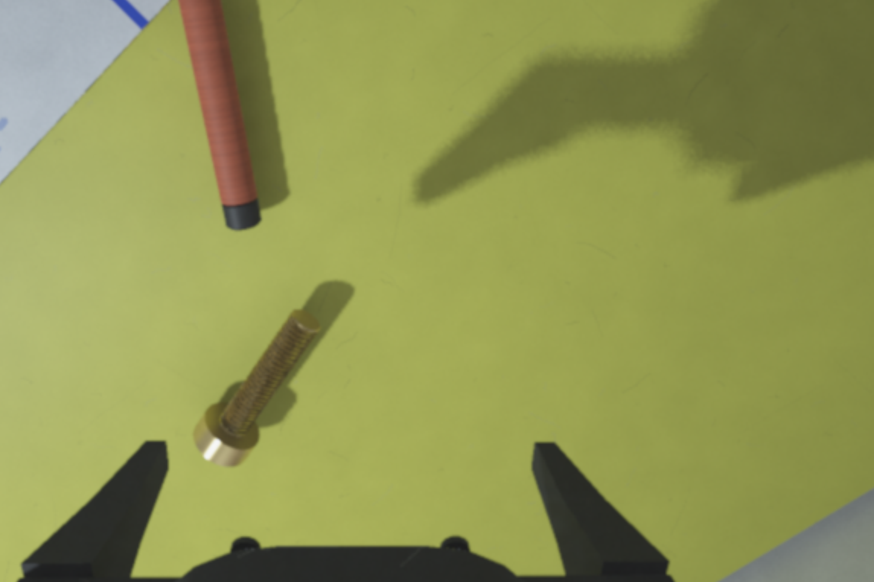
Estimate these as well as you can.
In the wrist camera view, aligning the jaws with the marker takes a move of 1.5 inches to the left and 3.3 inches up.
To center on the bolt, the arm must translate left.
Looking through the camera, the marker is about 7.0 inches away.
